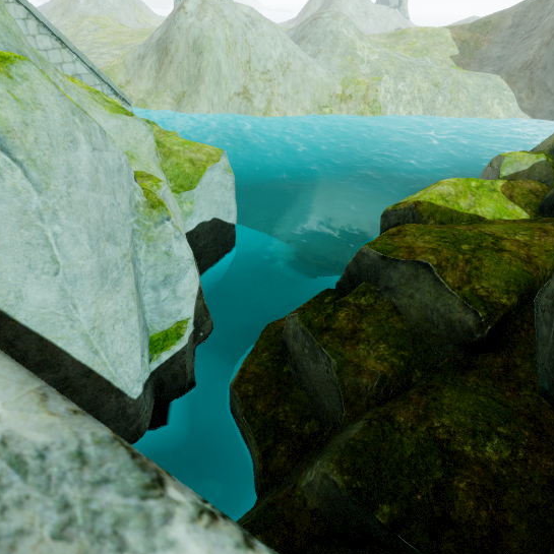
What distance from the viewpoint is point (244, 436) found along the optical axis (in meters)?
8.01

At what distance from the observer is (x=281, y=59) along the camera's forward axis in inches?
1340

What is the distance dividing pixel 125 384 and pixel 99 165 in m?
3.95

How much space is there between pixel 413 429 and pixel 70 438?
6165 mm

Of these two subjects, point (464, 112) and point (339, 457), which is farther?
point (464, 112)

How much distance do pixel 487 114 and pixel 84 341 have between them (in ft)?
156

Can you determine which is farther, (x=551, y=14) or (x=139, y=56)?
(x=551, y=14)

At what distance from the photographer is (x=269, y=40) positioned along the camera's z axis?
33.4m

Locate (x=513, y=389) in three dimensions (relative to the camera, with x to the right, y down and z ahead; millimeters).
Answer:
(4183, 2012, 5825)

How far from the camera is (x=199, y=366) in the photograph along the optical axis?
39.9 feet

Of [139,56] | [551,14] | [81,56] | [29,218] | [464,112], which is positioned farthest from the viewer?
[551,14]

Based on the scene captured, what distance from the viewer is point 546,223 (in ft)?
30.6

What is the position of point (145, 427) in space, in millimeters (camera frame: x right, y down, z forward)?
(-2957, 3391, 7095)

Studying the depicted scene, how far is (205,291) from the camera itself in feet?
51.2

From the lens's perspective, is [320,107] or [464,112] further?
[464,112]

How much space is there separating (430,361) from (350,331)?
5.71 feet

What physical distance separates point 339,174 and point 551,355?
1242 inches

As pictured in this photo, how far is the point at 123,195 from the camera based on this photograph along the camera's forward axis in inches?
236

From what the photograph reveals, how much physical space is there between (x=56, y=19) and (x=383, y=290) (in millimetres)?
88355

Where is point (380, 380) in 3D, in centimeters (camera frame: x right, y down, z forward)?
(207, 210, 653)

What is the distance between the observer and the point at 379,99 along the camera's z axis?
121 feet

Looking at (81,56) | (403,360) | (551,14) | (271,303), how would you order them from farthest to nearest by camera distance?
(551,14), (271,303), (81,56), (403,360)

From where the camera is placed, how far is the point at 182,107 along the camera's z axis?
32848mm
